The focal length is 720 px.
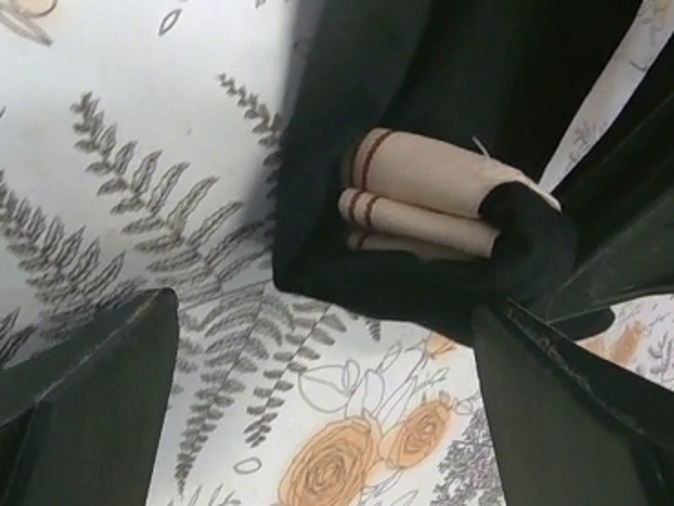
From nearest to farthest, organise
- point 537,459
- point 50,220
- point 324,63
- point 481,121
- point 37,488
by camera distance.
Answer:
1. point 37,488
2. point 537,459
3. point 50,220
4. point 324,63
5. point 481,121

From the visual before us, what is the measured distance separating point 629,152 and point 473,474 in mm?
165

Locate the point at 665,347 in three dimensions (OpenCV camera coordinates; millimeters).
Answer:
(176, 51, 386)

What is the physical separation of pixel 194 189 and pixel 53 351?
5.0 centimetres

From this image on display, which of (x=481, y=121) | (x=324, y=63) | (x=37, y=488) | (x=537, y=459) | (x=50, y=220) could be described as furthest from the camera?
(x=481, y=121)

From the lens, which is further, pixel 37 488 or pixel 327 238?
pixel 327 238

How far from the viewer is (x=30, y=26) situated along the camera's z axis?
0.112 meters

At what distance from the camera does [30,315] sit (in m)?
0.133

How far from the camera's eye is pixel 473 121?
0.588ft

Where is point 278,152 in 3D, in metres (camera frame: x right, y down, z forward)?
(-0.013, -0.022, 0.157)

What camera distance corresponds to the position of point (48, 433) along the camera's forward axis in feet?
0.276

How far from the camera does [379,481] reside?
0.240 metres

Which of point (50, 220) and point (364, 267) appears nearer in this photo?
point (50, 220)

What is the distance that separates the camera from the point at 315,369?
0.195 m

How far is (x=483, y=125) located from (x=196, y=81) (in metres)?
0.080

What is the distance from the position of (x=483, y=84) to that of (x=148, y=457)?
4.56 inches

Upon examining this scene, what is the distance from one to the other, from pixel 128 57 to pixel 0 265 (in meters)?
0.043

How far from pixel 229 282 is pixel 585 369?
0.086 m

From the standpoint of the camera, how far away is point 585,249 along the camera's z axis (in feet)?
0.537

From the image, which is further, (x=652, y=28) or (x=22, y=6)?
(x=652, y=28)

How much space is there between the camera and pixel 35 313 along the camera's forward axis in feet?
0.438

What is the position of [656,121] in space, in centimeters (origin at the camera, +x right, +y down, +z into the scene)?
(7.3, -3.0, 16.2)

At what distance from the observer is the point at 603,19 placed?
20.2cm
